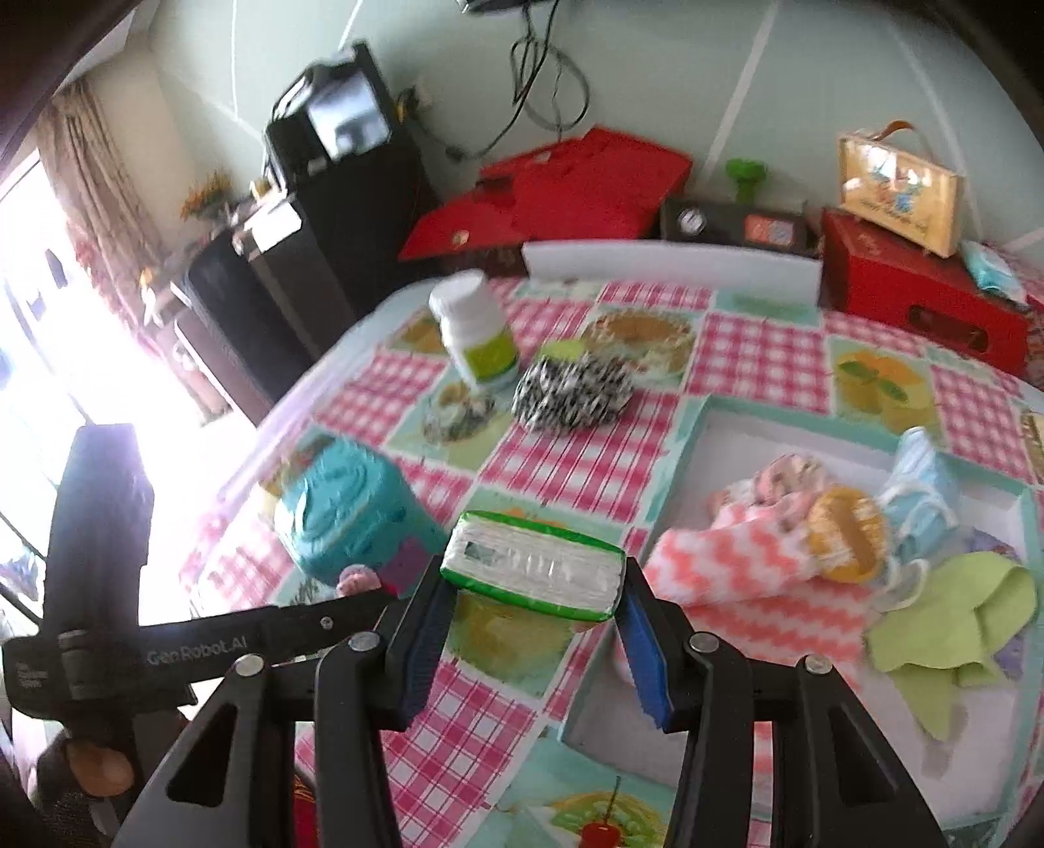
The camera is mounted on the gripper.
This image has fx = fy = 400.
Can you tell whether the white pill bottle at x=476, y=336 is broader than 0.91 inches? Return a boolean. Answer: True
